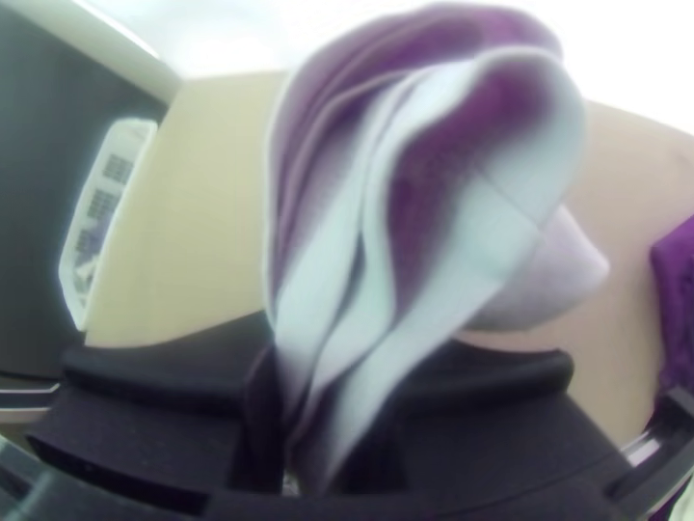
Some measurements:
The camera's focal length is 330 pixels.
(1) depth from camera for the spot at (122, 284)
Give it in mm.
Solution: 553 millimetres
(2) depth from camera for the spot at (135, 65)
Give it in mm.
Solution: 1030 millimetres
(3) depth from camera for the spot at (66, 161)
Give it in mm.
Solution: 991 millimetres
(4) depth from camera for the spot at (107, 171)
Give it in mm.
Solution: 840 millimetres
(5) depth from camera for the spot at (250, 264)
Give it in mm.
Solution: 405 millimetres
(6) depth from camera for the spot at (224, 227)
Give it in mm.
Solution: 441 millimetres
